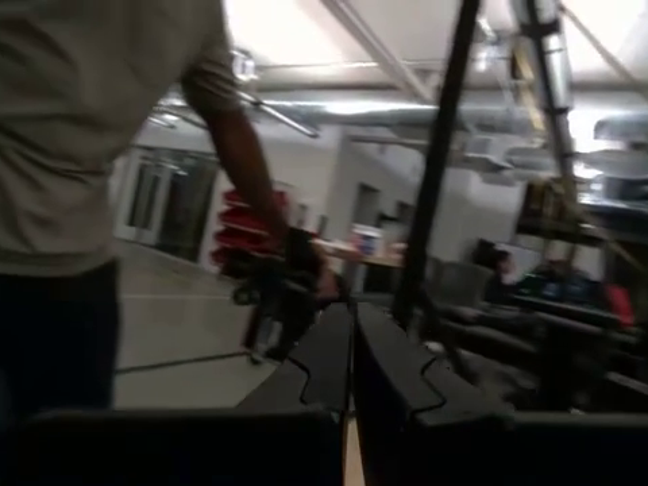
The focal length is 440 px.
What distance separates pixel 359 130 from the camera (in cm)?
535.9

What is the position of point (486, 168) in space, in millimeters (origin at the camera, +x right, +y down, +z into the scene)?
(1768, -818, 4878)

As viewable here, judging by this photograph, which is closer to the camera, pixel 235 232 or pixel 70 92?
pixel 70 92

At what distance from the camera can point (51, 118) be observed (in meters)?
0.458

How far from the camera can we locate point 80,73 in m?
0.459

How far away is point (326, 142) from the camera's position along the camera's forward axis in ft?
17.534

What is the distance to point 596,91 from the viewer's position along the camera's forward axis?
3580 mm

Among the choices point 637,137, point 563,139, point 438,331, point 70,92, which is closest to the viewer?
point 70,92

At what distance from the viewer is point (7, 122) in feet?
1.418

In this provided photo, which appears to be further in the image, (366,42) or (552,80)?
(366,42)

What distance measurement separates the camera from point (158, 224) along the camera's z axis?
223.72 inches

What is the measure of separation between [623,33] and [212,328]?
3.703 meters

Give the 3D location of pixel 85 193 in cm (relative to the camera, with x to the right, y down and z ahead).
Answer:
(-30.2, -6.2, 53.7)

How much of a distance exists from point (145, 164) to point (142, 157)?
0.100m

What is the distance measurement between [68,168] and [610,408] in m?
0.712

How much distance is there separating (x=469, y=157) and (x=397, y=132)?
895mm

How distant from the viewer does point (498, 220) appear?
4.821 m

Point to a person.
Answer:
[3, 135]
